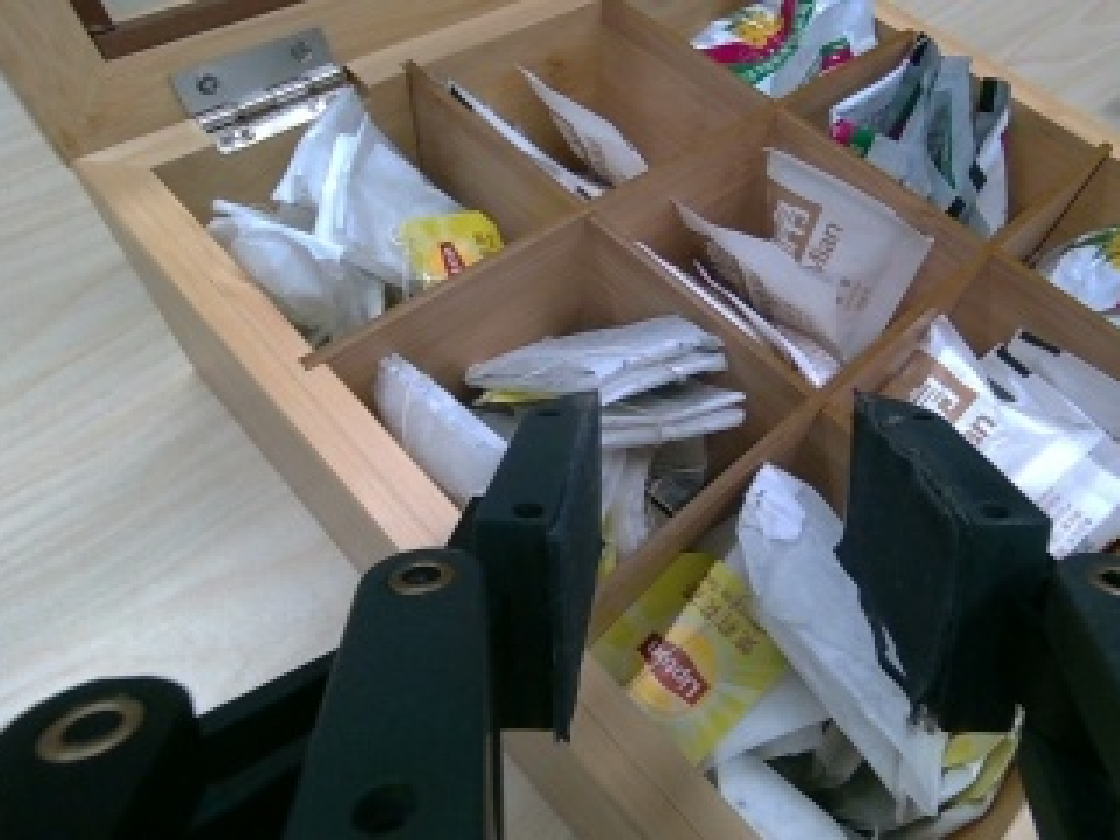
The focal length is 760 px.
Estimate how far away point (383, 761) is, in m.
0.05
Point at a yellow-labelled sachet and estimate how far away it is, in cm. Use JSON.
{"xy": [687, 652], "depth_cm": 13.6}
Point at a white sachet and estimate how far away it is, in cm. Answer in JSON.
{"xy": [439, 432], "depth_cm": 14.3}
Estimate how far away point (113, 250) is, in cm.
24.8
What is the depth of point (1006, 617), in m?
0.08
